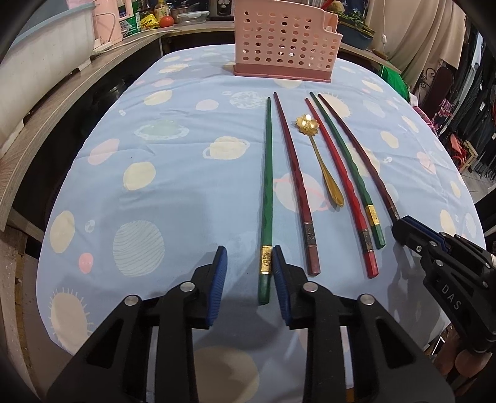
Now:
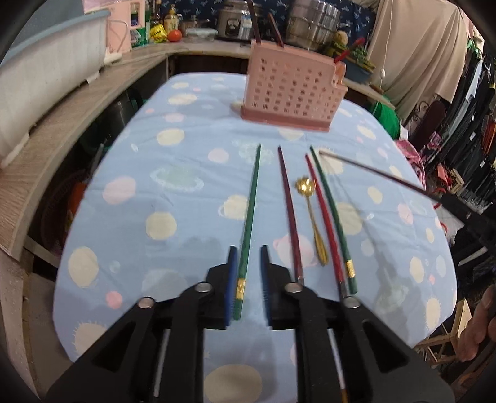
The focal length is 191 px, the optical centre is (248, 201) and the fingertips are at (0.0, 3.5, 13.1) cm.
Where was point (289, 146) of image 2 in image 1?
[286, 92]
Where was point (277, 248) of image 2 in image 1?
[275, 189]
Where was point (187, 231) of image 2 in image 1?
[166, 177]
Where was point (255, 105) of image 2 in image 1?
[246, 58]
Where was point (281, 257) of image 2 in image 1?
[281, 199]
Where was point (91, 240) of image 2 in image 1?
[71, 203]
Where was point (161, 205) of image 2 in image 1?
[141, 156]
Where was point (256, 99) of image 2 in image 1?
[246, 52]
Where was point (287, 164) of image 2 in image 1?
[284, 106]
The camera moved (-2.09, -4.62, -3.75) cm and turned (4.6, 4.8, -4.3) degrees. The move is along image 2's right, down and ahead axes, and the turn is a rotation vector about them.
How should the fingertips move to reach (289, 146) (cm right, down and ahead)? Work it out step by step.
Same point in image 1: (286, 92)
Lens distortion: too large to triangulate
Depth ≈ 29.8 cm
Right of the camera ≈ 6.6 cm
Down from the camera ≈ -8.9 cm
Offset = (right, down, depth) - fingertips = (6.6, -8.9, 29.8) - (0.0, 3.5, 13.1) = (6.6, -12.4, 16.7) cm
Would the fingertips close on that exact spot? no
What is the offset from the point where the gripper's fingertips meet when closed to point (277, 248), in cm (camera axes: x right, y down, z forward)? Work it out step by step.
Same point in image 1: (275, 189)
Lens distortion: small
Corrected for the turn = (275, 189) rotated by (-4.6, -4.8, 4.3) degrees = (259, 206)
Shift in y = 206 - 248 = -42 px
Pixels from centre = 206 - 201 = 5 px
Depth = (focal length * move down - pixels from centre * move ahead) / shift = (191 * (-4.62) - 5 * (-3.75)) / (-42) = (-882.42 - (-18.75)) / (-42) = -863.67 / (-42) = 20.6 cm
Right of the camera ≈ 3.2 cm
Down from the camera ≈ 5.3 cm
Offset = (right, down, depth) - fingertips = (3.2, 5.3, 20.6) - (0.0, 3.5, 13.1) = (3.2, 1.8, 7.5) cm
Would the fingertips close on that exact spot? no
